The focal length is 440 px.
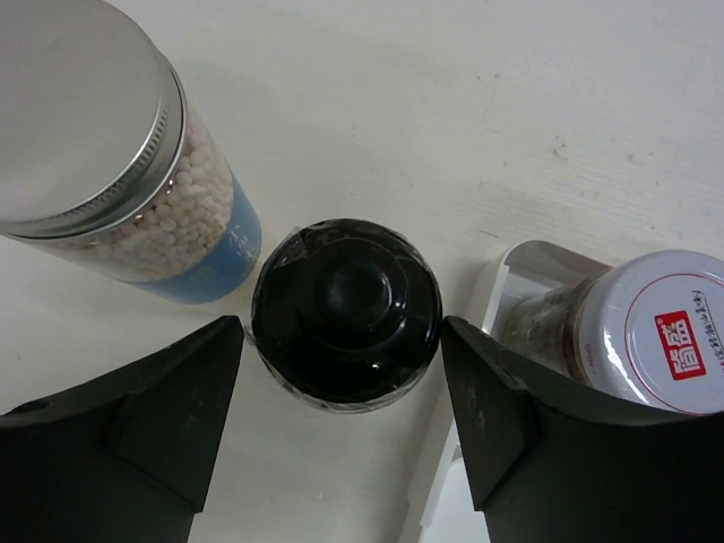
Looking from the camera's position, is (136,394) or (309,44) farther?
(309,44)

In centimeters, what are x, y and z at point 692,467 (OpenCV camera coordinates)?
(3.3, 1.8, 4.2)

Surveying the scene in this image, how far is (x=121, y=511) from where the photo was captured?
7.7cm

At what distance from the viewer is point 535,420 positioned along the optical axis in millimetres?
71

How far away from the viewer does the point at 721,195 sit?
0.25 meters

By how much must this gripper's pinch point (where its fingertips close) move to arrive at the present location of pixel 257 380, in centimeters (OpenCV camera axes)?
(-4.5, 3.7, 8.0)

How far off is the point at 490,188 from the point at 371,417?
0.14 m

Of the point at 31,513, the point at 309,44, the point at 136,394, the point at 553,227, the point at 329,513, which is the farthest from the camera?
the point at 309,44

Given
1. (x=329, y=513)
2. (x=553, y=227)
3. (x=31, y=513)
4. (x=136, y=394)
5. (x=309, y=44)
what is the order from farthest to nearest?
(x=309, y=44), (x=553, y=227), (x=329, y=513), (x=136, y=394), (x=31, y=513)

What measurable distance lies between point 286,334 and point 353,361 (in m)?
0.02

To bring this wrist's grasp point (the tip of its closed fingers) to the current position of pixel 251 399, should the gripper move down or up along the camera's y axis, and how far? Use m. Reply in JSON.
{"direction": "down", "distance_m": 0.046}

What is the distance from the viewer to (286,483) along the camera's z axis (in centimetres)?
21.9

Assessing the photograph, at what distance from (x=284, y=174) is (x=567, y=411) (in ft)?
0.70

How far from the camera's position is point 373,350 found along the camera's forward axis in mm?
118

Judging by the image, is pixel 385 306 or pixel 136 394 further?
pixel 385 306

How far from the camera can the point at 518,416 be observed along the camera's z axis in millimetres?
77

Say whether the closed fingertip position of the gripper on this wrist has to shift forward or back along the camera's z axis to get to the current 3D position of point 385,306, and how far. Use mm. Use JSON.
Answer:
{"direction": "back", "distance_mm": 35}

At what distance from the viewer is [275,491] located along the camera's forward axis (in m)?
0.22

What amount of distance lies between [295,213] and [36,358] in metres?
0.16

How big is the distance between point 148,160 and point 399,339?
76mm

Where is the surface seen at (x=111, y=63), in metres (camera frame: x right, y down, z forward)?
(-0.055, -0.048, 0.098)

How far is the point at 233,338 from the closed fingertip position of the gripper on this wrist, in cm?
3.5

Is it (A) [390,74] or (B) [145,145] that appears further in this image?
(A) [390,74]

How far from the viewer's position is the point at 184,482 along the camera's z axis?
10.4 centimetres

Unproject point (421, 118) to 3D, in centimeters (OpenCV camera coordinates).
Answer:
(4.0, -9.5, 26.1)

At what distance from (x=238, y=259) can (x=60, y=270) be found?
132 mm

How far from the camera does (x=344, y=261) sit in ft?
0.38
